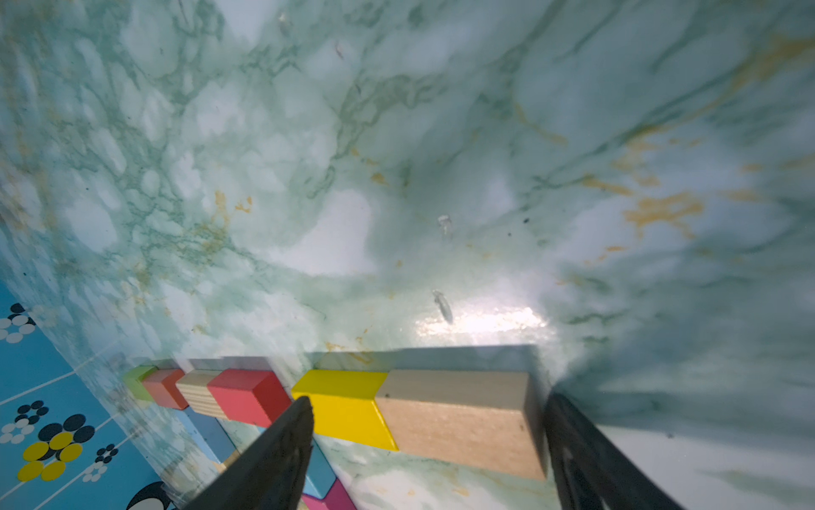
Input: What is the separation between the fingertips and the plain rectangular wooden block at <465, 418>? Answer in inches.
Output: ~0.5 inches.
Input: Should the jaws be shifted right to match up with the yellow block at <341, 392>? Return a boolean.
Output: False
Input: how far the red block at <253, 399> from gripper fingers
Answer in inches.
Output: ~4.9 inches.
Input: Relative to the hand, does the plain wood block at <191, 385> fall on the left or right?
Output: Left.
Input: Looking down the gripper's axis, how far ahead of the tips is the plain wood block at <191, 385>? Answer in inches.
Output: ~3.1 inches.
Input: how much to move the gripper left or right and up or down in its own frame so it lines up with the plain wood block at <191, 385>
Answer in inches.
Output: 6.6 inches to the left; 3.4 inches down.
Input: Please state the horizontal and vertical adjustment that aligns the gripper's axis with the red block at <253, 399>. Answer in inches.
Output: 3.9 inches to the left; 2.3 inches down.
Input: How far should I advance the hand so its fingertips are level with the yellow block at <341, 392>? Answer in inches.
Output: ~0.9 inches.
